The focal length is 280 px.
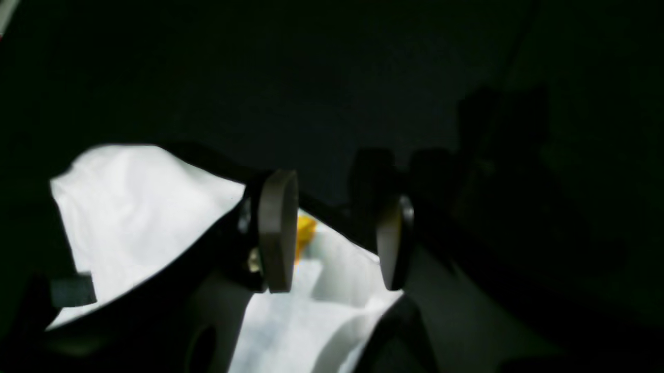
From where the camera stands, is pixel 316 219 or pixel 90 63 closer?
pixel 316 219

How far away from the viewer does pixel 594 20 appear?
15.8cm

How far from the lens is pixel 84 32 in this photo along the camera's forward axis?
0.304 metres

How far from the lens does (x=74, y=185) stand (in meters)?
0.240

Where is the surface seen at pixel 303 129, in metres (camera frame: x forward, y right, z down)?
(0.203, -0.021, -0.041)

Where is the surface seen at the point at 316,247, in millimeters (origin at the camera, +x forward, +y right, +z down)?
(179, -10, 38)

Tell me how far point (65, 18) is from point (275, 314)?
40.5 cm

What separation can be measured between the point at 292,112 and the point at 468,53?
121 mm

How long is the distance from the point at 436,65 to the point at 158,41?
0.818ft

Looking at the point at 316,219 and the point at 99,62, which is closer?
the point at 316,219

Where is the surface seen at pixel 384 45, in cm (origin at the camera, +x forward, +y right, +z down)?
(19.2, 3.5, -9.6)

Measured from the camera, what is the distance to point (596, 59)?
0.509 feet

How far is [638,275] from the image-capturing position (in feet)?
0.457

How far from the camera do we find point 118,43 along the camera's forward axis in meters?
0.282

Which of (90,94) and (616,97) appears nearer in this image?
(616,97)

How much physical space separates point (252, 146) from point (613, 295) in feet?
0.760

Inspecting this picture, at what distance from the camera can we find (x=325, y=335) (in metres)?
0.174

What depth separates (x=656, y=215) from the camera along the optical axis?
140mm

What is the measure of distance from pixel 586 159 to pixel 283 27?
0.710 feet

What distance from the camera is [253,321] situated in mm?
186

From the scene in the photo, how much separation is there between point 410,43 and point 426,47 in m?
0.011
